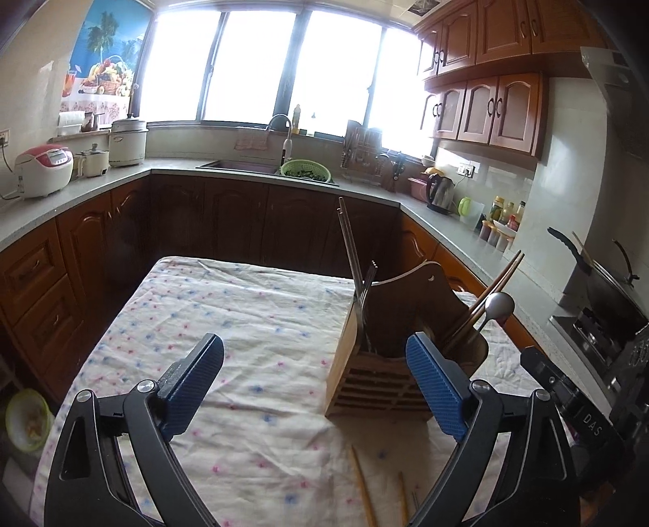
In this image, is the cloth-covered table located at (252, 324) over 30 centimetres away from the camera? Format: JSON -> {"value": true}
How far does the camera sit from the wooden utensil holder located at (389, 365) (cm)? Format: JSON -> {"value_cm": 20.4}
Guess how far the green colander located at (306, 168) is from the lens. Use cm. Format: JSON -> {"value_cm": 150.6}
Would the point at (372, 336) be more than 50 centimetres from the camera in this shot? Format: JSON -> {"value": false}
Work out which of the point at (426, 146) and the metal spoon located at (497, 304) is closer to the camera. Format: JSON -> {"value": "metal spoon located at (497, 304)"}
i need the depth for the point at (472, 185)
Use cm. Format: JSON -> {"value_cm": 135.8}
